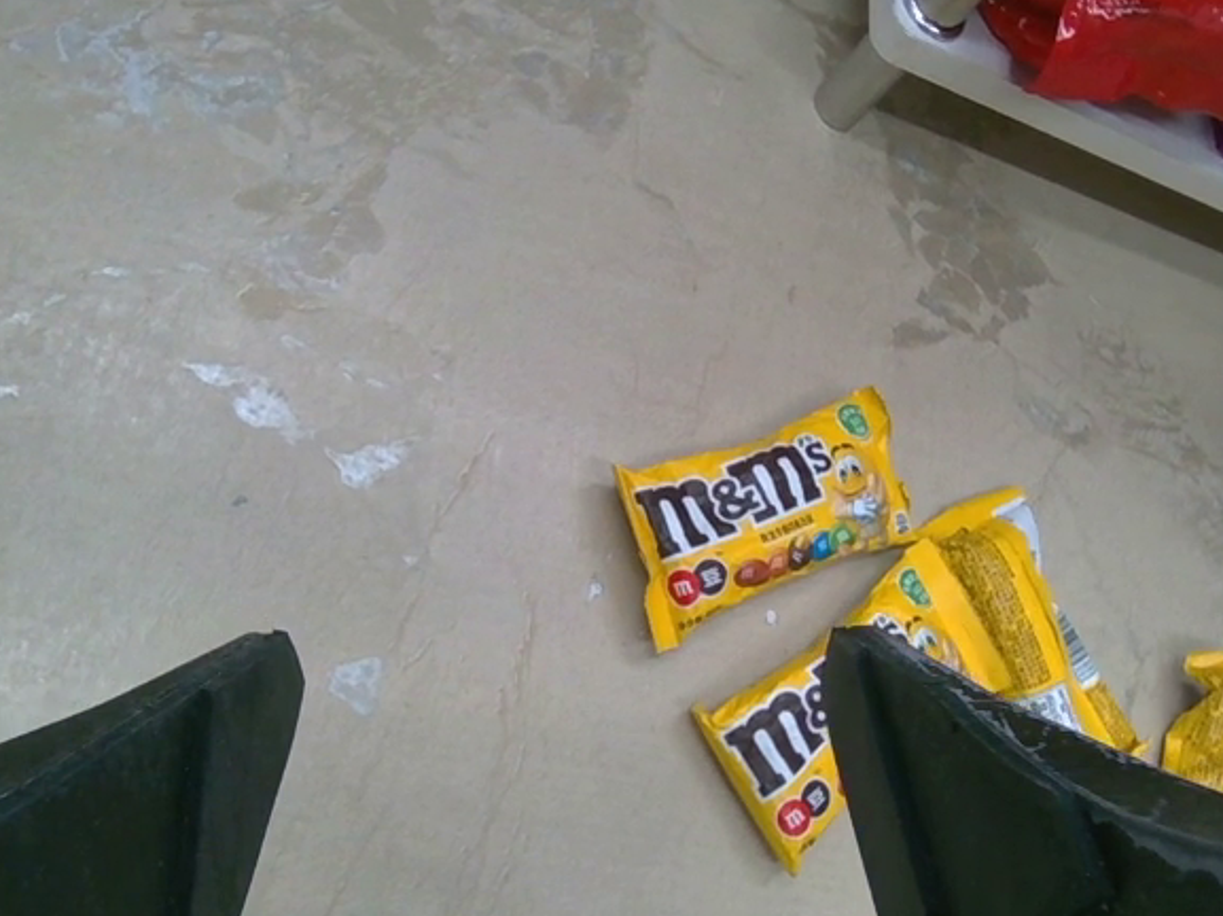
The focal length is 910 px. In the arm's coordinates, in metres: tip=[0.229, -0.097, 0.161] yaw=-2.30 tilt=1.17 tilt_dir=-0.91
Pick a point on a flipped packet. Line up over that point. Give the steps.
Flipped packet: at (751, 512)
Where the gripper would land: (395, 707)
Error right in the image: about 0.115 m
Error up in the image: about 0.069 m
Image right, in the arm's axes = (cos(yaw), sin(yaw)) = (cos(-2.30), sin(-2.30)) = (-0.666, -0.746)
Image up, in the arm's axes = (-sin(yaw), cos(yaw)) = (0.746, -0.666)
Move = error right * image right + error up * image up = 0.115 * (-0.666, -0.746) + 0.069 * (0.746, -0.666) = (-0.025, -0.132) m
Goal = tip + move = (0.229, -0.097) + (-0.025, -0.132) = (0.204, -0.229) m
Length of the move = sqrt((-0.025)^2 + (-0.132)^2) = 0.134 m
Already lined up (within 0.02 m)? 0.134 >= 0.02, so no
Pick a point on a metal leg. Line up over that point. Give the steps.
Metal leg: at (863, 77)
Where the gripper would land: (395, 707)
Error right in the image: about 0.174 m
Error up in the image: about 0.266 m
Image right, in the arm's axes = (cos(yaw), sin(yaw)) = (cos(-2.30), sin(-2.30)) = (-0.666, -0.746)
Image up, in the arm's axes = (-sin(yaw), cos(yaw)) = (0.746, -0.666)
Move = error right * image right + error up * image up = 0.174 * (-0.666, -0.746) + 0.266 * (0.746, -0.666) = (0.083, -0.307) m
Goal = tip + move = (0.229, -0.097) + (0.083, -0.307) = (0.312, -0.404) m
Length of the move = sqrt(0.083^2 + (-0.307)^2) = 0.318 m
Already lined up (within 0.02 m)? 0.318 >= 0.02, so no
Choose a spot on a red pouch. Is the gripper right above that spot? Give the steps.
Red pouch: at (1213, 45)
Where the gripper would land: (395, 707)
Error right in the image: about 0.267 m
Error up in the image: about 0.244 m
Image right, in the arm's axes = (cos(yaw), sin(yaw)) = (cos(-2.30), sin(-2.30)) = (-0.666, -0.746)
Image up, in the arm's axes = (-sin(yaw), cos(yaw)) = (0.746, -0.666)
Move = error right * image right + error up * image up = 0.267 * (-0.666, -0.746) + 0.244 * (0.746, -0.666) = (0.004, -0.362) m
Goal = tip + move = (0.229, -0.097) + (0.004, -0.362) = (0.233, -0.459) m
Length of the move = sqrt(0.004^2 + (-0.362)^2) = 0.362 m
Lined up (within 0.02 m)? 0.362 >= 0.02, so no
